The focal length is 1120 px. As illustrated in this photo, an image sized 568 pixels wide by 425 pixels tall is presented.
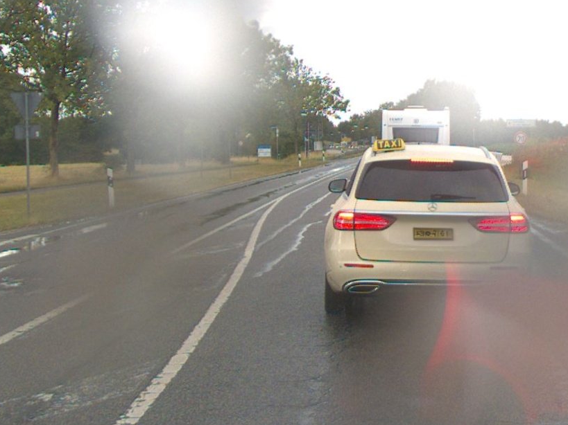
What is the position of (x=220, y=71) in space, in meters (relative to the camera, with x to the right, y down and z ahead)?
(-4.21, -8.92, 74.92)

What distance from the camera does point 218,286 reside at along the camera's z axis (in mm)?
11970

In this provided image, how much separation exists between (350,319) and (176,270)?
16.0 feet

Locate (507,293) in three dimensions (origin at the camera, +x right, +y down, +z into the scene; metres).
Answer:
(1.79, 0.63, 8.92)

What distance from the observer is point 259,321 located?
964 centimetres

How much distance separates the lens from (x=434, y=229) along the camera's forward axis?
8.99 m

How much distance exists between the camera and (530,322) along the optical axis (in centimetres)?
891

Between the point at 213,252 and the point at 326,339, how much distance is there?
24.0 feet

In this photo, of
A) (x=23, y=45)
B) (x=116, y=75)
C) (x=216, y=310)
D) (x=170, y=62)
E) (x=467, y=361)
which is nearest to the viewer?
(x=467, y=361)

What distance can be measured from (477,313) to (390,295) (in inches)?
36.7

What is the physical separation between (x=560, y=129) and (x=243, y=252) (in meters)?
38.5

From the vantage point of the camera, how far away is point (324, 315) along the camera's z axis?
9176 mm

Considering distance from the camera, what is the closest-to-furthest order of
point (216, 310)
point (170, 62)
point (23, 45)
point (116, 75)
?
1. point (216, 310)
2. point (23, 45)
3. point (116, 75)
4. point (170, 62)

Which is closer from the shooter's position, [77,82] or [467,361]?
[467,361]

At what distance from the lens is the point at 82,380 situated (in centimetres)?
747

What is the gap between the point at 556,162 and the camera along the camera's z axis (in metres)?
56.5

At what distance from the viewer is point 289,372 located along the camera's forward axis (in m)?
7.59

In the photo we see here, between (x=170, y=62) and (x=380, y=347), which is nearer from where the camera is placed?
(x=380, y=347)

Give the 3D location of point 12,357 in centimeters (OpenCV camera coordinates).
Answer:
(-192, 98, 840)

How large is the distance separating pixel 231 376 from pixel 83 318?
10.00ft

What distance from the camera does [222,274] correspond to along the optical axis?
1318cm

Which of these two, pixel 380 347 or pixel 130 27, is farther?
pixel 130 27

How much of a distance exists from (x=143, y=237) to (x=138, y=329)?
33.4 feet
